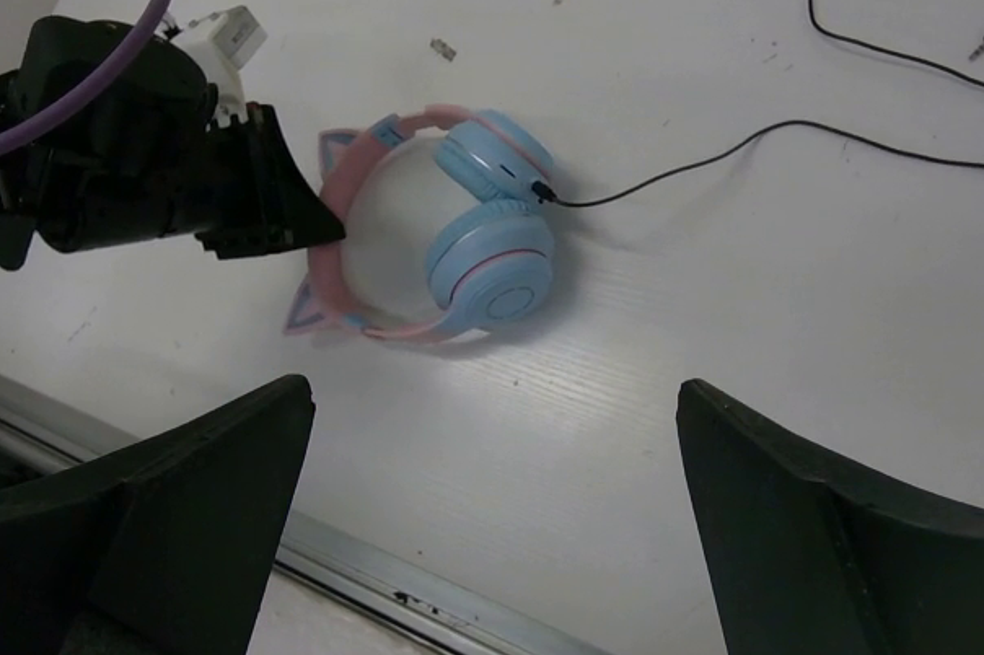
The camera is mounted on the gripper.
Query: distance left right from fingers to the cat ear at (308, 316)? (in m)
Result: 0.158 m to the left, approximately.
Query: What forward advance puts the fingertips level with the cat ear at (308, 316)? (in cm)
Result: Approximately 23.3 cm.
